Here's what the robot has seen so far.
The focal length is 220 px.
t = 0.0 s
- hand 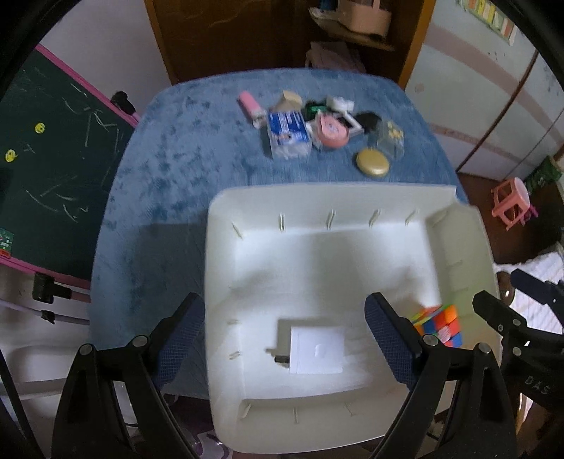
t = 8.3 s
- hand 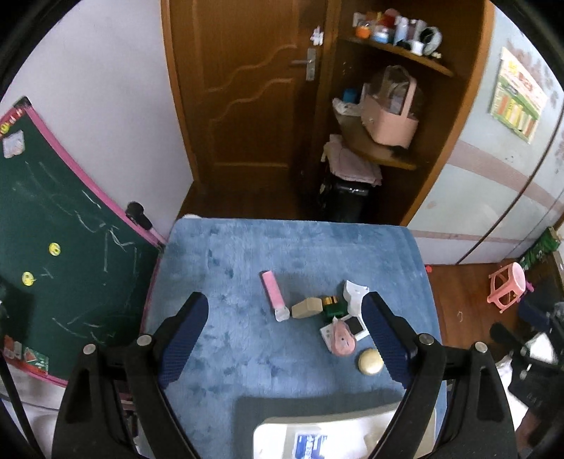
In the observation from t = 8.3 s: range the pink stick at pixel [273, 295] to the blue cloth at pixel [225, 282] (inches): 4.1
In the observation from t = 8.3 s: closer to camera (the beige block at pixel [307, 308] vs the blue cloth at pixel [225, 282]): beige block
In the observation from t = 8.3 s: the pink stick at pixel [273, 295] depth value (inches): 15.7
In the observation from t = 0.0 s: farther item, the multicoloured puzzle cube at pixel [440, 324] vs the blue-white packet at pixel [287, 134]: blue-white packet
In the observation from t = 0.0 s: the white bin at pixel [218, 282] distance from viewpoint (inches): 7.3
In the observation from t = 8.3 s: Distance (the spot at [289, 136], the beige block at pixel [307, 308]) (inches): 44.4
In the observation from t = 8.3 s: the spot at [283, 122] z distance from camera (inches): 44.6
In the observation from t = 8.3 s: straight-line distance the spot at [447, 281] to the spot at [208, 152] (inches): 72.1
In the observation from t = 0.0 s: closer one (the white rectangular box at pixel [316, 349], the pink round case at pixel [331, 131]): white rectangular box
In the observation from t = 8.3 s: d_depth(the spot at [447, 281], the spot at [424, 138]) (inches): 20.7
